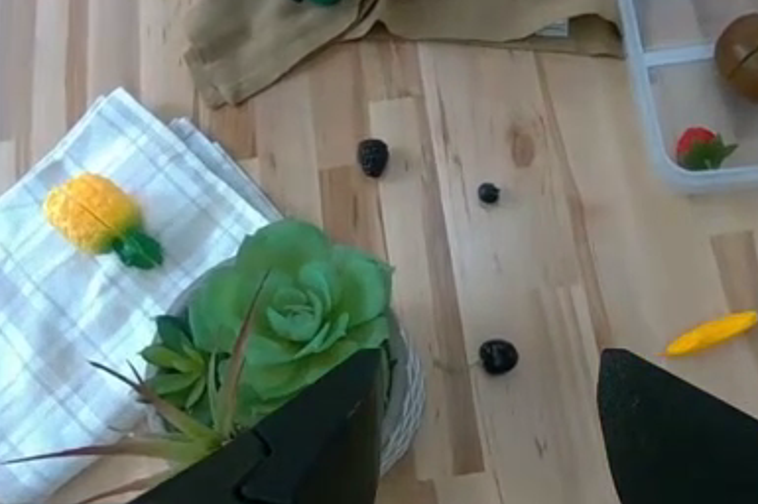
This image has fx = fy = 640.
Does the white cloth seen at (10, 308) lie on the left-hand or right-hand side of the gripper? left
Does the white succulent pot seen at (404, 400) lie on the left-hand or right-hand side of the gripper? left
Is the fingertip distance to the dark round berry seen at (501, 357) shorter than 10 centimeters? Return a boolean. false
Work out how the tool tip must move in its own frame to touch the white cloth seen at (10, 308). 31.0 centimeters left, then 11.7 centimeters down, then 30.2 centimeters forward
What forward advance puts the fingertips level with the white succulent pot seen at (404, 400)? 17.3 centimeters
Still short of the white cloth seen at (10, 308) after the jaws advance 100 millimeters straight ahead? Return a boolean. true
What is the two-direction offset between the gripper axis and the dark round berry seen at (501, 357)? 2.5 centimeters right, then 14.0 centimeters down
